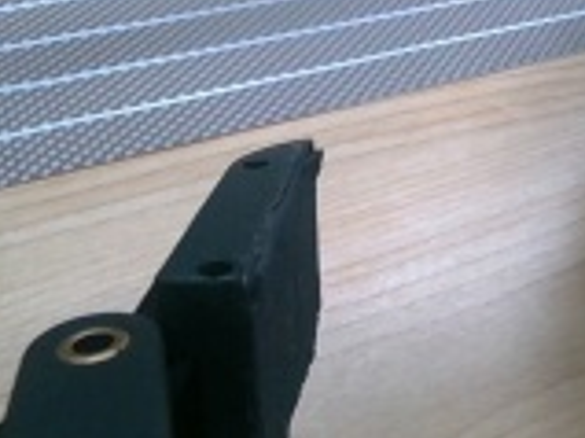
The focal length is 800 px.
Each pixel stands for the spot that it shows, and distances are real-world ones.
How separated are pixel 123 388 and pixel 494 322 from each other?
9.7 cm

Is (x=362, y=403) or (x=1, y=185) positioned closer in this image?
(x=362, y=403)

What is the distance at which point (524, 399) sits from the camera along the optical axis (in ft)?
0.459

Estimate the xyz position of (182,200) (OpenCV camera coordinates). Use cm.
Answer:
(-2.1, -0.4, 16.2)

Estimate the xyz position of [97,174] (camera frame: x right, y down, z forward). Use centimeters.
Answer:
(-3.8, -0.9, 16.5)

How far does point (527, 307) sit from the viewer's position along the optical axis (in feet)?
0.493

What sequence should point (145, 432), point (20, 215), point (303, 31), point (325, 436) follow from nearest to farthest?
point (145, 432), point (325, 436), point (20, 215), point (303, 31)

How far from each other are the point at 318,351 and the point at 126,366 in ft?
0.256

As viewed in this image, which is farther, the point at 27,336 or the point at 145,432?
the point at 27,336

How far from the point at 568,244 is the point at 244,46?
86 millimetres

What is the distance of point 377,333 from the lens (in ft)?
0.482

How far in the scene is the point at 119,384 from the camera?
0.221 ft

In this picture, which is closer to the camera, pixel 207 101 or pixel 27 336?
pixel 27 336

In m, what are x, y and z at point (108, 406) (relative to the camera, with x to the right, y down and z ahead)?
(-0.014, 0.014, 0.065)

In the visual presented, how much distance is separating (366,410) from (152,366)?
7.6 centimetres

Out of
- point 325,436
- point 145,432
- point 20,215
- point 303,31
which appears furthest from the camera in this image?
point 303,31

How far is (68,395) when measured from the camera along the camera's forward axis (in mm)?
67

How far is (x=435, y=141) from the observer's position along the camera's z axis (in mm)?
172

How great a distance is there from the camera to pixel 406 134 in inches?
6.83

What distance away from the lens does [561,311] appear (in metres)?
0.150

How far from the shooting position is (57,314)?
14.8 centimetres

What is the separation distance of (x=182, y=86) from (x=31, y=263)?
50mm

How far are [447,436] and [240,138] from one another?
0.074 meters
